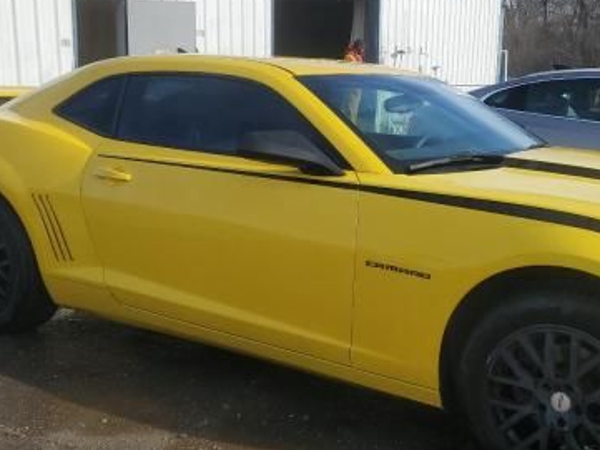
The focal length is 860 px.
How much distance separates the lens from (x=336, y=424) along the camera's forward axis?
371 centimetres

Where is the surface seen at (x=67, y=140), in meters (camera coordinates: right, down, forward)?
(-1.11, -0.40, 4.31)

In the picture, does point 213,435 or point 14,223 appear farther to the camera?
point 14,223

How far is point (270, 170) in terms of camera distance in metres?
3.54

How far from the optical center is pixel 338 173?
3.35 m

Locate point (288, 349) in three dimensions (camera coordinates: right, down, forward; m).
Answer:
(-0.05, 0.51, 3.54)

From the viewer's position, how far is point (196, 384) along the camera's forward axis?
4191mm

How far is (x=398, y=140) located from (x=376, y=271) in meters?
0.66

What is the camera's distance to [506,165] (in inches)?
141

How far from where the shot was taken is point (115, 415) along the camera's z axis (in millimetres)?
3846

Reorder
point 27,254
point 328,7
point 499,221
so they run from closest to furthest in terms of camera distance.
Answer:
point 499,221
point 27,254
point 328,7

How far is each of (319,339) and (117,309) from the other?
3.95 ft

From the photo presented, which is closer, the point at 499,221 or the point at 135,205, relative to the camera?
the point at 499,221

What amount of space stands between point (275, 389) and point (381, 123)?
138 centimetres

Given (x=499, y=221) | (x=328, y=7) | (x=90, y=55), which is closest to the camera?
(x=499, y=221)

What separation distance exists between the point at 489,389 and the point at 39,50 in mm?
10550

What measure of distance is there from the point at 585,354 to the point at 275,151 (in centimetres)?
140

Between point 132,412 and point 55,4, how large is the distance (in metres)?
9.55

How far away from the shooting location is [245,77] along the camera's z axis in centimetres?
384

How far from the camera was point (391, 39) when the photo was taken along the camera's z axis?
19998mm

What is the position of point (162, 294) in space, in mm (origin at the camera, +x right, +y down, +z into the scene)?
(-611, 314, 3927)

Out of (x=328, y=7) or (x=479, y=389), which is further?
(x=328, y=7)

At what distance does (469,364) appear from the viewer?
302cm
